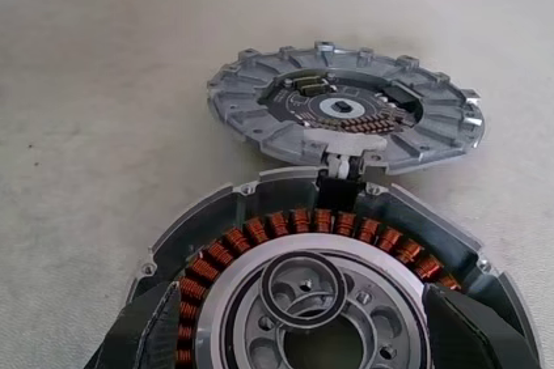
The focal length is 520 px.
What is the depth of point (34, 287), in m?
0.144
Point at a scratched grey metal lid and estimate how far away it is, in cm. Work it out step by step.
Pixel: (308, 105)
Opposite edges: (209, 93), (482, 120)
Apparent size = sqrt((482 - 209)^2 + (120 - 93)^2) = 274 px
Actual size: about 8.6 cm
Depth = focal length * actual size / apparent size = 520 * 8.6 / 274 = 16.3 cm
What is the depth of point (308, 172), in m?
0.138
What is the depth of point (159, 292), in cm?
10.6
